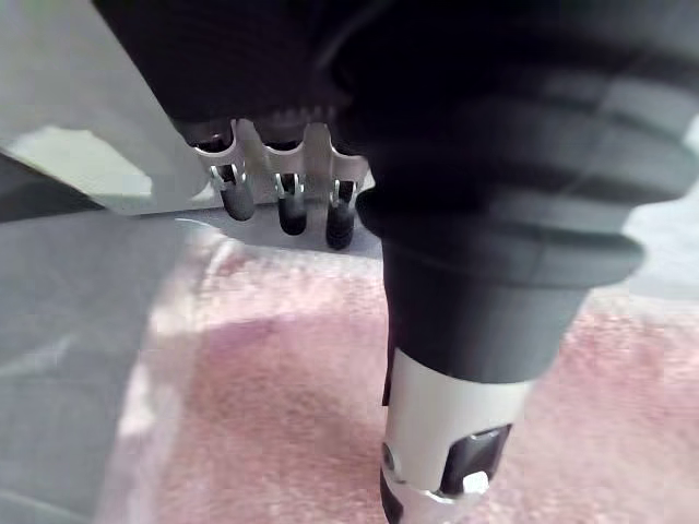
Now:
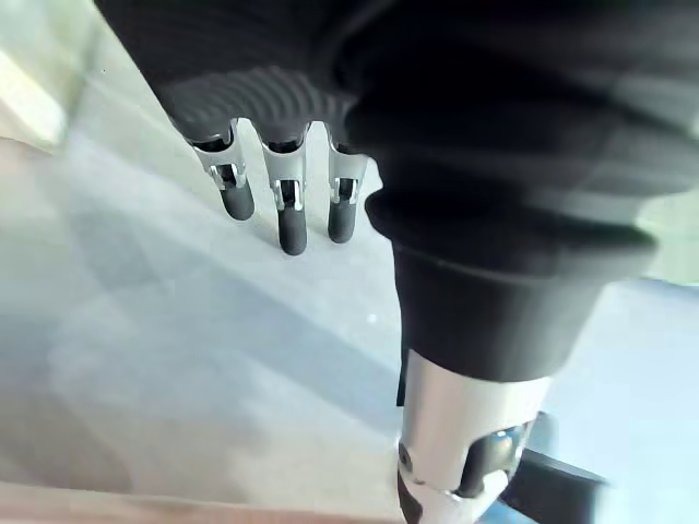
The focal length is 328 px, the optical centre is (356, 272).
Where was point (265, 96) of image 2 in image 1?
on the gripper
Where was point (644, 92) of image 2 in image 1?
on the gripper
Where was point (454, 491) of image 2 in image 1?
on the gripper
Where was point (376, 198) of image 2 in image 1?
on the gripper
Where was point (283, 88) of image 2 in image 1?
on the gripper
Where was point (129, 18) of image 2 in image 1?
on the gripper
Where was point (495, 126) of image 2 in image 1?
on the gripper
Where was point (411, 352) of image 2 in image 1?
on the gripper
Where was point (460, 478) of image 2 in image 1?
on the gripper
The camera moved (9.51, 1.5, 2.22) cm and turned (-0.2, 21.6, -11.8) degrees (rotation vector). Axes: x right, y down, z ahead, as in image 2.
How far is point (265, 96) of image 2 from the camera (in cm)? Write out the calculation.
In image 1: it moves with the camera, so can't triangulate
Depth by eye ≈ 7.0 cm
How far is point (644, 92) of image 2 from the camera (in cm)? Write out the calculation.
In image 1: it moves with the camera, so can't triangulate
Depth by eye ≈ 4.2 cm
